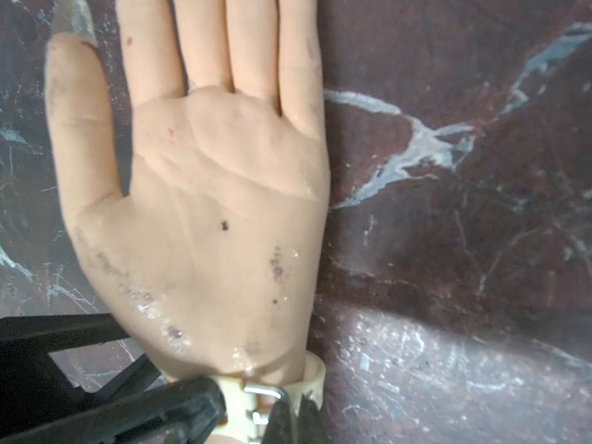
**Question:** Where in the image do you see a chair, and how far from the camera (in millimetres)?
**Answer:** I can't tell, because I don't see any chair.

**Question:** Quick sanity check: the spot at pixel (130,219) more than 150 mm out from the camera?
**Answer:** no

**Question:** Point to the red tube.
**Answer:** I can't find the red tube in this picture.

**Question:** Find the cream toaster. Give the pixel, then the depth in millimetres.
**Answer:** I can't see the cream toaster here.

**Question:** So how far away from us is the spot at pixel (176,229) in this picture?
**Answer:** 103 mm

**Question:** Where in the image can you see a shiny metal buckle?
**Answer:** (263,390)

